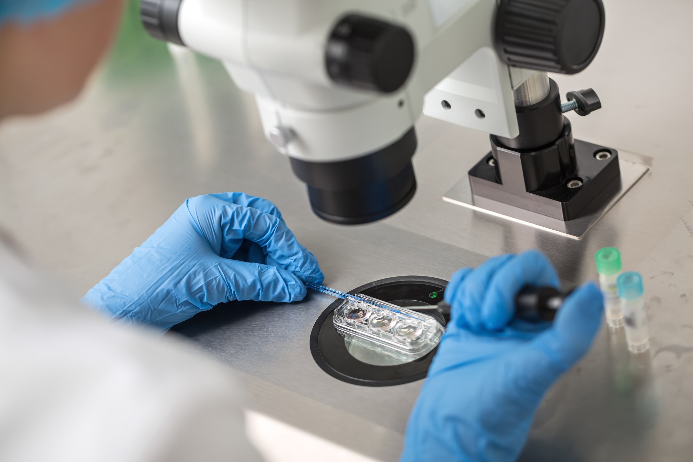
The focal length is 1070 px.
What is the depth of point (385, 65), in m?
0.598
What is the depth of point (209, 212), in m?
0.875
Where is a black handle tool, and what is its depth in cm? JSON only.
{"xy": [523, 303], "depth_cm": 69.7}
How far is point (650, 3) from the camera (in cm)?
112.2
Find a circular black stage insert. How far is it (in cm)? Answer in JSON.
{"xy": [360, 370], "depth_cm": 77.8}
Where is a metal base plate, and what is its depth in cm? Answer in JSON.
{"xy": [543, 220], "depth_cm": 87.3}
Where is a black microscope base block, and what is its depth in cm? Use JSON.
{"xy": [555, 197], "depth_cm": 86.2}
